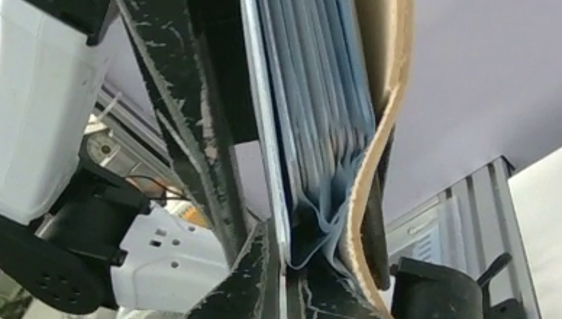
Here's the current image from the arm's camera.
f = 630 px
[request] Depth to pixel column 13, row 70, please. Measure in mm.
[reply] 340
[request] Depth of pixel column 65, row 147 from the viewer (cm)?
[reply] 38.6
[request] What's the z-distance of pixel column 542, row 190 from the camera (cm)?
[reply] 62.6
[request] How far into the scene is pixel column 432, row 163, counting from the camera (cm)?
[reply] 73.9
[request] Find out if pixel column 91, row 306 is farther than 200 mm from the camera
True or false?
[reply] True.
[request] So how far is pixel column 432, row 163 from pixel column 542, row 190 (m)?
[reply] 0.143
